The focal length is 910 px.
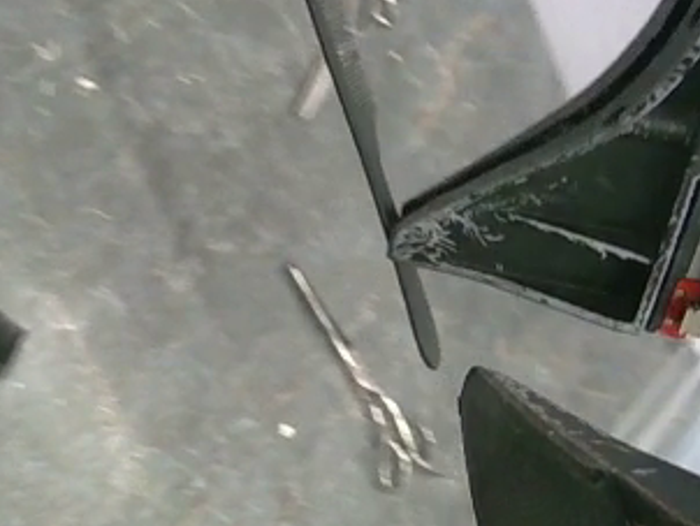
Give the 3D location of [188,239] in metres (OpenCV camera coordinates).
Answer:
(-0.082, -0.012, 0.456)

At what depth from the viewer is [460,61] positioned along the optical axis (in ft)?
2.302

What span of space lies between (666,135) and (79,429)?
25.8 cm

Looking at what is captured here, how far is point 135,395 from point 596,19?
0.581 m

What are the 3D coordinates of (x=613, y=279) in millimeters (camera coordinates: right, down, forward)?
(79, 5, 295)

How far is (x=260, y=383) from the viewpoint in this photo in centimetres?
47.1

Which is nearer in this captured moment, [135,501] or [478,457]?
[478,457]

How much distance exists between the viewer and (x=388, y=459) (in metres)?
0.533

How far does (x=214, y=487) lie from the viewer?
1.416ft

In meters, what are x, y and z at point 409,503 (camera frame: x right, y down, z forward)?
(0.033, 0.140, 0.537)

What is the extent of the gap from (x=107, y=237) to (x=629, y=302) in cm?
23.6

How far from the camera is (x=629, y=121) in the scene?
0.876 ft

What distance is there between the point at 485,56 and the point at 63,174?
42.0cm

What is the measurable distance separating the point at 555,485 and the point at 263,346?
0.373 metres

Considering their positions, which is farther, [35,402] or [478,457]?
[35,402]

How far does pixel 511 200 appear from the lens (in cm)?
29.1

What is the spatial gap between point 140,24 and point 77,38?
0.143 ft

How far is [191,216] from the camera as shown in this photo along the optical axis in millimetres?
461

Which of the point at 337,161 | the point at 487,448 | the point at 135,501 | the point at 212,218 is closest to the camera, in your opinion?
the point at 487,448

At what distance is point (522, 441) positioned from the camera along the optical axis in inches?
4.89

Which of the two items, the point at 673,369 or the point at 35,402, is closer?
the point at 35,402

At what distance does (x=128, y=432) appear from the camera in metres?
0.401

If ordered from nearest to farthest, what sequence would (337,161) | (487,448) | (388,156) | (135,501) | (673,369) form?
1. (487,448)
2. (135,501)
3. (337,161)
4. (388,156)
5. (673,369)
